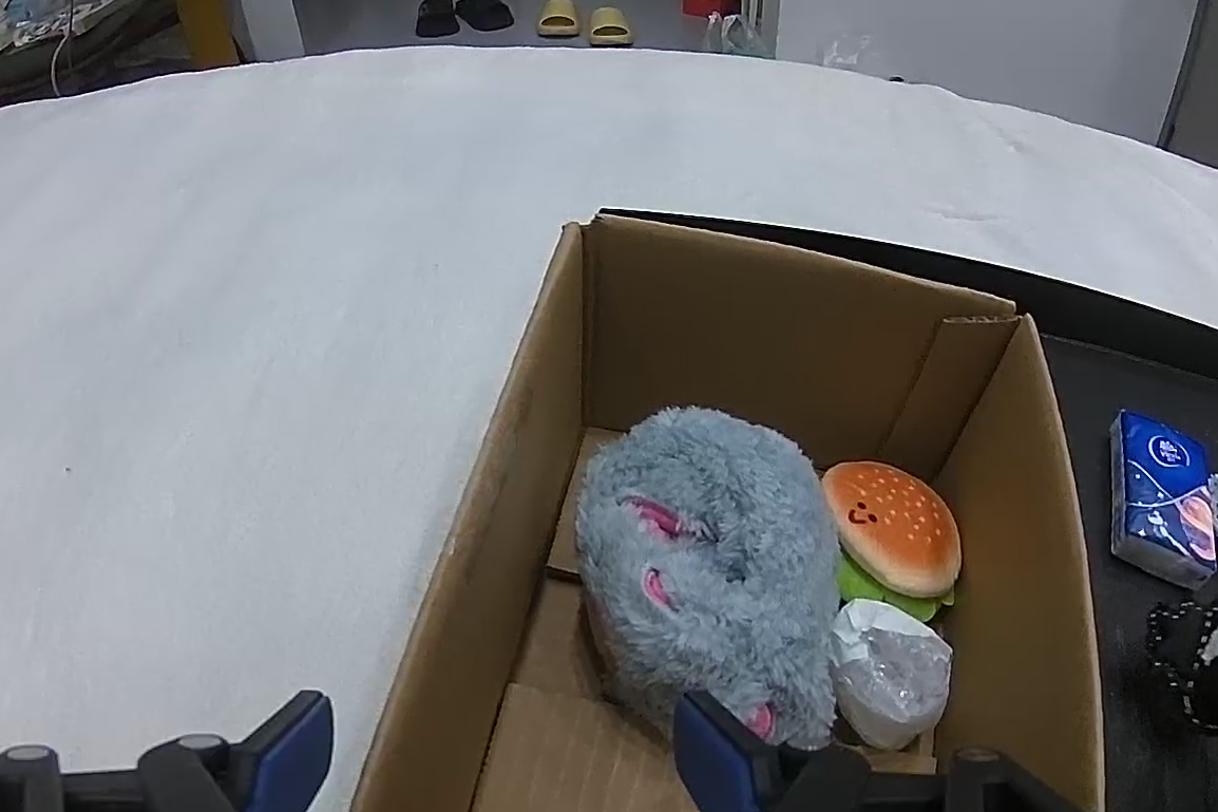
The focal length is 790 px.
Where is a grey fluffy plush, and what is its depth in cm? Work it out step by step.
Location: (745, 569)
Edge pixels: (579, 569), (836, 581)
Size in the image = √((836 - 579)² + (581 - 569)²) = 257 px
Physical size ≈ 6.8 cm
Depth = focal length · physical size / size in the image = 790 · 6.8 / 257 = 20.9 cm
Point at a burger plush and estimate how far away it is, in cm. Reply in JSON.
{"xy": [897, 531], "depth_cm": 21.3}
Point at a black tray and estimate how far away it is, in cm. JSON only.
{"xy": [1121, 359], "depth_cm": 29.8}
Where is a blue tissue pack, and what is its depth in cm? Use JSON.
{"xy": [1161, 503], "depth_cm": 23.0}
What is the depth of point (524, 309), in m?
0.361
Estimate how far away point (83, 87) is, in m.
1.046
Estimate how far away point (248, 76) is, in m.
0.607
